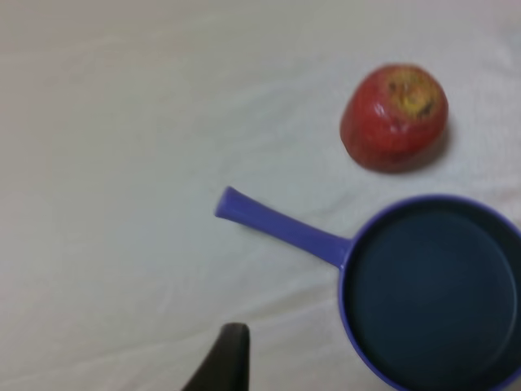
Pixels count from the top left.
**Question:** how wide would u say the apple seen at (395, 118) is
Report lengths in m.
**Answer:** Approximately 0.080 metres.

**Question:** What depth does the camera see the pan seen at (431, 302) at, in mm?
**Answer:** The camera is 373 millimetres from the pan seen at (431, 302).

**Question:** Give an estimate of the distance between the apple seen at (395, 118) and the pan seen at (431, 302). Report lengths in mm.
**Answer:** Roughly 142 millimetres in a straight line.

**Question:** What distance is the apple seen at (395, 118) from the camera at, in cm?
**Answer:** About 33.6 centimetres from the camera.

